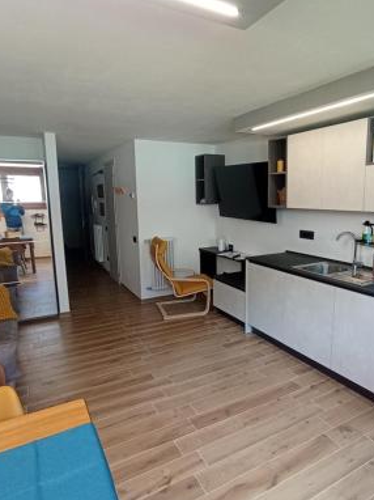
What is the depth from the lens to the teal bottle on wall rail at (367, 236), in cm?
302.0
